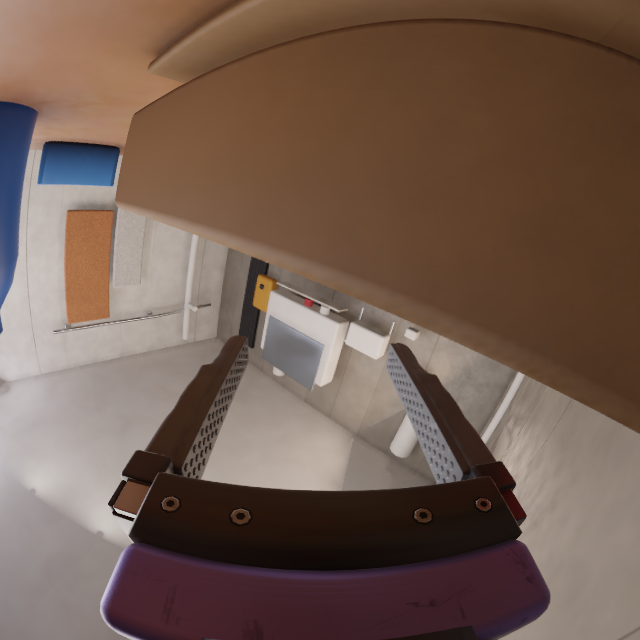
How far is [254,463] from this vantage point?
1854 mm

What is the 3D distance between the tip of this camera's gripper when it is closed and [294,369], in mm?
2231

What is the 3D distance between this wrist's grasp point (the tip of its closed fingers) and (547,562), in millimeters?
486

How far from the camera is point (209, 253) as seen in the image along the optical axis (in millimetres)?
2929

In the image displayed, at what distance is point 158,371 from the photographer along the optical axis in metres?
2.494

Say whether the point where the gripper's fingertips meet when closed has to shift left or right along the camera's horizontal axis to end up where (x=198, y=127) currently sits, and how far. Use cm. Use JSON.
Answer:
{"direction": "left", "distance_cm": 2.1}

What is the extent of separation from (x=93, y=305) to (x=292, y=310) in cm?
174.1

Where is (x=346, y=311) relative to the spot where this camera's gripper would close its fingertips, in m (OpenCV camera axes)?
(0.209, -0.086, 2.132)

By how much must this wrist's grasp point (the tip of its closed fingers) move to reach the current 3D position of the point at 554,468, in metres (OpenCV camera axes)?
(0.488, 0.290, 0.249)

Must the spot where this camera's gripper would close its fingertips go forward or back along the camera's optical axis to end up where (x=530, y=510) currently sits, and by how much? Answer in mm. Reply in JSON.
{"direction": "forward", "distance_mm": 240}

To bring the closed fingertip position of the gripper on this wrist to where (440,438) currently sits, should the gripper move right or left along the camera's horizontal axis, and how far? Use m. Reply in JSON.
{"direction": "right", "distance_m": 0.043}

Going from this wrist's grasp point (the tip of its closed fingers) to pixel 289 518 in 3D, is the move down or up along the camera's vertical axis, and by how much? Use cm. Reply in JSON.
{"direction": "down", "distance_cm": 2.0}

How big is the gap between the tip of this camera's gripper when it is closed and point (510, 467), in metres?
0.933

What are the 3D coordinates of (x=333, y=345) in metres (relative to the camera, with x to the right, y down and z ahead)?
(0.098, 0.185, 2.124)

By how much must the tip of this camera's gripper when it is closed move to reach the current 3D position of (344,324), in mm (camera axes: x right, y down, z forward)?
(179, 14, 1958)

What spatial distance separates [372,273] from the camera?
2.7 centimetres

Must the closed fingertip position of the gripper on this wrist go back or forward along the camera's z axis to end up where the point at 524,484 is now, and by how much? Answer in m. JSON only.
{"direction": "forward", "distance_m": 0.358}

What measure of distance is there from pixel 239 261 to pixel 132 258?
1158 mm

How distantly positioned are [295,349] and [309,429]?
2.282 ft

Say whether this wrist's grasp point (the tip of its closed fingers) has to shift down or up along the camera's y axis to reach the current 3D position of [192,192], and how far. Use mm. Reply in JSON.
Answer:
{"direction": "up", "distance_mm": 41}
